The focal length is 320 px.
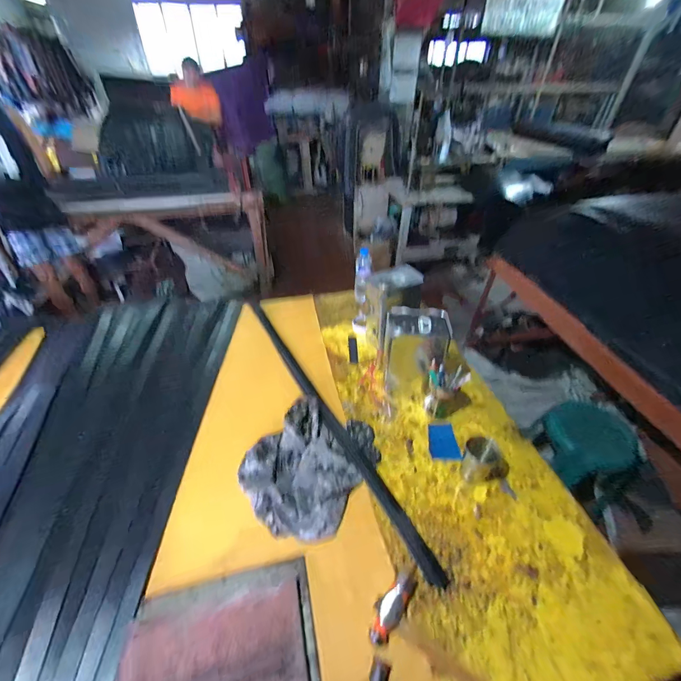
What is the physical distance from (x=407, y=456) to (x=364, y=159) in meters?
2.396

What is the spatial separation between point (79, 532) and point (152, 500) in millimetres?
124

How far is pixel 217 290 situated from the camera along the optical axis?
2316mm

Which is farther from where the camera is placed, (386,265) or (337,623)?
(386,265)

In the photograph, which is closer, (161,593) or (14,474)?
(161,593)

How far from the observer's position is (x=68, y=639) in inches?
19.81

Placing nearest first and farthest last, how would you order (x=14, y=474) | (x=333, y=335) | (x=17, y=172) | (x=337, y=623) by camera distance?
1. (x=337, y=623)
2. (x=14, y=474)
3. (x=333, y=335)
4. (x=17, y=172)

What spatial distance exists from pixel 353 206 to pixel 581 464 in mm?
2319

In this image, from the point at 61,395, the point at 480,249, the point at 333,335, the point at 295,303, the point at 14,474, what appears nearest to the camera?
the point at 14,474

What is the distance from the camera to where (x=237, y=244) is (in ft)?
7.444

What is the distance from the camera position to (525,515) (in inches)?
26.35

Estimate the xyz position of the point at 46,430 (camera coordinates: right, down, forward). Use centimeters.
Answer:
(-66.2, 20.3, 72.7)

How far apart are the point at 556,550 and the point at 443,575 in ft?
0.754

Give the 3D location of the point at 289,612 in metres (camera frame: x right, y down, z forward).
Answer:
(-0.085, 0.452, 0.537)

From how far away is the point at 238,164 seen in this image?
204.4 cm

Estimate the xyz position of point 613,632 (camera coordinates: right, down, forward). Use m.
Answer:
(0.448, 0.479, 0.531)

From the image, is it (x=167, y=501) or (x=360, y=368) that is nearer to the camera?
(x=167, y=501)

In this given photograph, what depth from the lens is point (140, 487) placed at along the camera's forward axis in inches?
27.96

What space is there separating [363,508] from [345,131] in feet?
8.033

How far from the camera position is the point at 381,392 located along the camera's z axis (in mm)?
916

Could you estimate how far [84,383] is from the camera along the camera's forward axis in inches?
32.69

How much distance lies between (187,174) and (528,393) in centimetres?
267.0

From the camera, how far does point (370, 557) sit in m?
0.622
